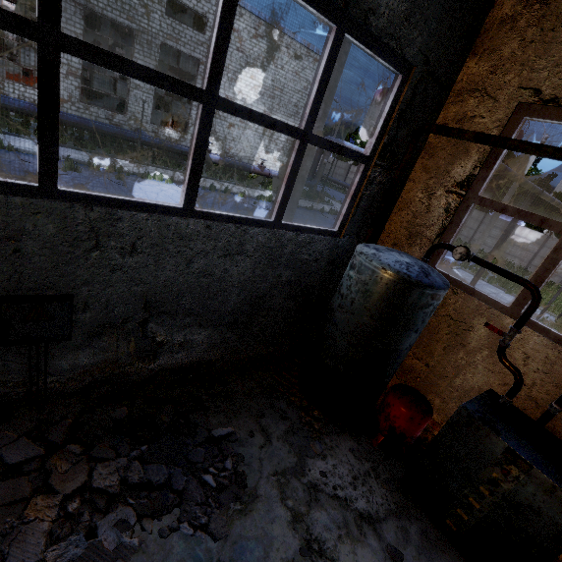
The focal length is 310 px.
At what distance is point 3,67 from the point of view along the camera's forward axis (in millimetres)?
20092

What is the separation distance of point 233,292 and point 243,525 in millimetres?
2812

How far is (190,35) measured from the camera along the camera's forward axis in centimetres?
2230

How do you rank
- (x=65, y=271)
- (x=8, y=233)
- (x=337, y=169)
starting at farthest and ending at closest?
(x=337, y=169) > (x=65, y=271) > (x=8, y=233)

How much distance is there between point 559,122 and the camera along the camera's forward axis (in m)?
4.07

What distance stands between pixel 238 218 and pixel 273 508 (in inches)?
139

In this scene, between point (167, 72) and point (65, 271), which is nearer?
point (65, 271)

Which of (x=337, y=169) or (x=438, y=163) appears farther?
(x=337, y=169)

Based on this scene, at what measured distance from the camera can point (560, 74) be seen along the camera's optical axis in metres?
4.03

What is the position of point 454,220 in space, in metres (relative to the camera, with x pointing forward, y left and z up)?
(4.97, -2.66, 0.93)

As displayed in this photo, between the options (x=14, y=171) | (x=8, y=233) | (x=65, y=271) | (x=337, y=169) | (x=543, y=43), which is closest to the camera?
(x=8, y=233)

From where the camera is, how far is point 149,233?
11.4 ft

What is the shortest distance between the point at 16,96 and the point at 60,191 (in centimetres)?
2365

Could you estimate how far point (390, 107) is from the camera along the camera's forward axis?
14.9 feet

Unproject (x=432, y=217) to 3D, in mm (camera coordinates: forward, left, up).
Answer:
(5184, -2436, 1016)

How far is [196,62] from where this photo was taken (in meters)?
25.8

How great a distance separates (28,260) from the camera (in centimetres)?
294

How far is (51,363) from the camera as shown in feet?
11.7

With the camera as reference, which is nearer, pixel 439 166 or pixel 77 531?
pixel 77 531

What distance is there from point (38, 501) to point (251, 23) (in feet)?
98.6

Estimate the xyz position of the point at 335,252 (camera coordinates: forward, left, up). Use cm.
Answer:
(543, -92, 49)

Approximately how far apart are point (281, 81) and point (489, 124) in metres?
27.4

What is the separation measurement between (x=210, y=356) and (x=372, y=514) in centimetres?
309
